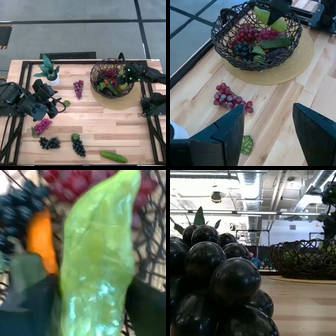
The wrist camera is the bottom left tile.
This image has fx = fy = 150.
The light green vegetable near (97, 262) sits 2.7 cm from the gripper's fingertips.
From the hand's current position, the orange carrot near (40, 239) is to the left.
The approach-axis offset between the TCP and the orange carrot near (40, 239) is 7.5 cm.
